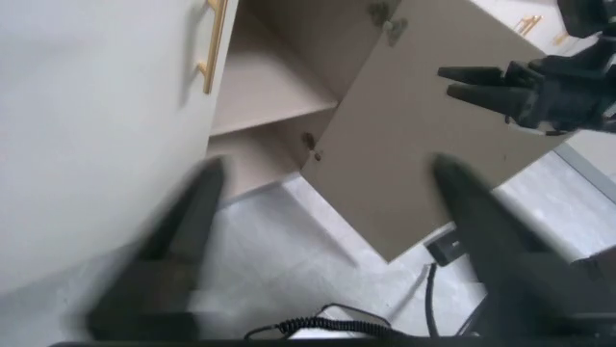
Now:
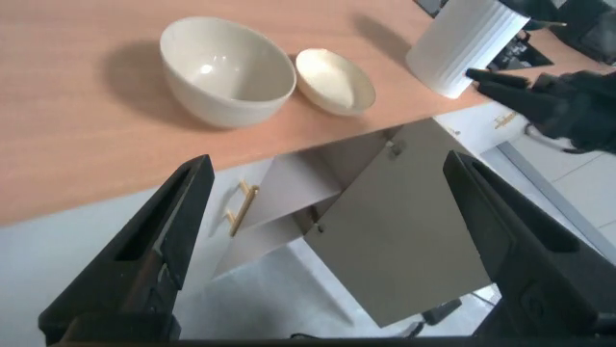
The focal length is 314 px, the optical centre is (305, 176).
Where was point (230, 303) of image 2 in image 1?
[223, 240]
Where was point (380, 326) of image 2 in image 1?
[387, 262]
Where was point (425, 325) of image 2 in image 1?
[438, 266]
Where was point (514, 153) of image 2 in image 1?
hidden
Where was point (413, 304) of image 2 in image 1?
[423, 222]
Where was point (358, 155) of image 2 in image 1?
[353, 56]
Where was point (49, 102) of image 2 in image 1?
out of view
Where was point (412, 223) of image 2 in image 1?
[417, 121]
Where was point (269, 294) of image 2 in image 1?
[266, 233]
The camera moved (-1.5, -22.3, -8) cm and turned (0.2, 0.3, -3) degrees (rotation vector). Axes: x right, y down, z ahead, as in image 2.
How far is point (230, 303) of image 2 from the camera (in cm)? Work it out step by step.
Match in image 1: (223, 240)
Lens distortion: small
Without the rotation = (223, 240) rotated by (-0.2, -0.3, 3) degrees = (218, 237)
Disparity in y = 237 - 303 = -66 px
Pixels from centre = 237 - 176 = 61 px
Depth = (focal length * move down - pixels from centre * move ahead) / disparity = (314 * (-22.3) - 61 * (-8)) / (-66) = (-7002.2 - (-488)) / (-66) = -6514.2 / (-66) = 98.7 cm
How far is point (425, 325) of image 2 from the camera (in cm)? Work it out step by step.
Match in image 1: (438, 266)
Lens distortion: small
Without the rotation = (438, 266) rotated by (-0.2, -0.3, 3) degrees = (431, 274)
Disparity in y = 274 - 325 = -51 px
Pixels from centre = 274 - 176 = 98 px
Depth = (focal length * move down - pixels from centre * move ahead) / disparity = (314 * (-22.3) - 98 * (-8)) / (-51) = (-7002.2 - (-784)) / (-51) = -6218.2 / (-51) = 121.9 cm
